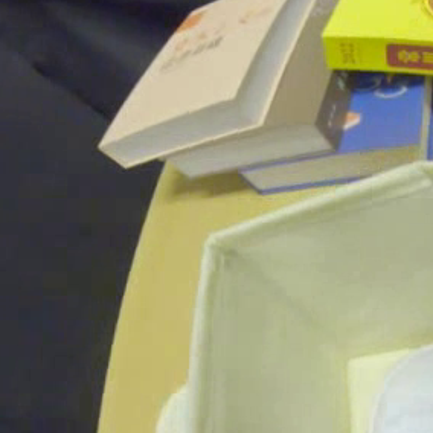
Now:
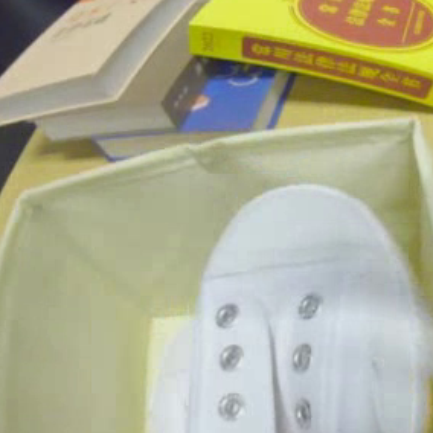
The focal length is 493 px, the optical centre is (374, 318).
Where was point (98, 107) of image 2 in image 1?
[240, 135]
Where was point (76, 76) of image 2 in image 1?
[211, 104]
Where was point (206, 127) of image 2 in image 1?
[368, 145]
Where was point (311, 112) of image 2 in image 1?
out of view
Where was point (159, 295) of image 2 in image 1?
[366, 333]
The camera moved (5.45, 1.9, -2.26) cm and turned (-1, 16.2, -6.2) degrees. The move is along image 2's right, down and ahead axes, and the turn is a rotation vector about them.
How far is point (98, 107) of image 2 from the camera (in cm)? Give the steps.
Match in image 1: (240, 135)
Lens distortion: too large to triangulate
Depth by eye ≈ 32.4 cm
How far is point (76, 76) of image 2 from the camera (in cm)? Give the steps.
Match in image 1: (211, 104)
Lens distortion: too large to triangulate
Depth by eye ≈ 28.9 cm
